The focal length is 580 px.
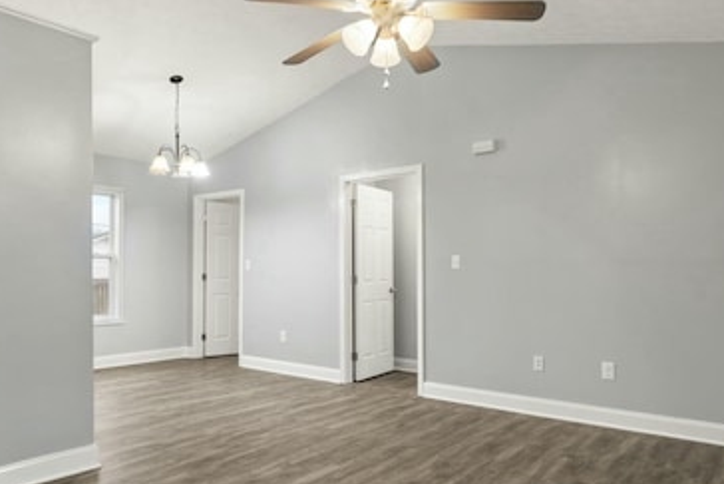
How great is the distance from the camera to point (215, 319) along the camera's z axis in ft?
25.4

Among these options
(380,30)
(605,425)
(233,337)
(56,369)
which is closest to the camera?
(380,30)

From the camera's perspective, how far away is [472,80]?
208 inches

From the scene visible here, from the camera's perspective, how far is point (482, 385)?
5.07m

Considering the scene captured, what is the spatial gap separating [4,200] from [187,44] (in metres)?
2.28

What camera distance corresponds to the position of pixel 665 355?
4307 millimetres

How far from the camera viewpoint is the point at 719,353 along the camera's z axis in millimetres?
4136

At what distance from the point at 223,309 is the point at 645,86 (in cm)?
554

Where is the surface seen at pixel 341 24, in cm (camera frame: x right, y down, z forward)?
(-20, -180, 504)

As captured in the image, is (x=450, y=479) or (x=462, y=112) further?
(x=462, y=112)

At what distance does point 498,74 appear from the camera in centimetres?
514

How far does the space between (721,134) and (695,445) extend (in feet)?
6.83

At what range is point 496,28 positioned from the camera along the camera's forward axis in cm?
462

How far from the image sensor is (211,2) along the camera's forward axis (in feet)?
14.1

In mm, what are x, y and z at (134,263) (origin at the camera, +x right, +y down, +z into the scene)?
(-2856, 278, 7060)

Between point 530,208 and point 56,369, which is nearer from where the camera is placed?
point 56,369

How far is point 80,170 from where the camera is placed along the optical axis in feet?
11.1

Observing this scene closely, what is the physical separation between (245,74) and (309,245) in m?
1.87

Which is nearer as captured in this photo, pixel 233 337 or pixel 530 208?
pixel 530 208

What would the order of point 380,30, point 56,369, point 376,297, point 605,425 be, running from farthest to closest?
point 376,297 > point 605,425 > point 56,369 > point 380,30

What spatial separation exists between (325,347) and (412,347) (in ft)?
4.26

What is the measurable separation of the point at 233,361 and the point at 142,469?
13.1 ft

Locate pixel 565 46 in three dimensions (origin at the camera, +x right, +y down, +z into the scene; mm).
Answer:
(1552, -1491, 4807)
